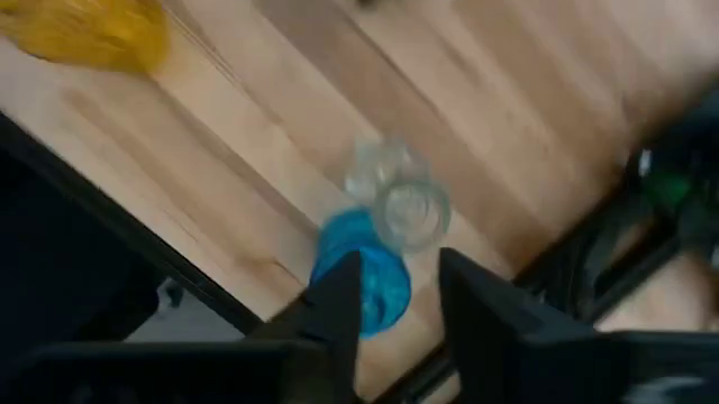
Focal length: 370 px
Measured against the claw, the blue vase at pixel (348,235) lies left.
Ignoring sideways offset, the yellow vase at pixel (106,34) is ahead of the fingertips along the tool axis by five inches.
The in-plane displacement between the gripper axis and the yellow vase at pixel (106,34) amounts to six inches left and three inches up.
The fingertips would draw level with the blue vase at pixel (348,235) after a forward move of five inches.
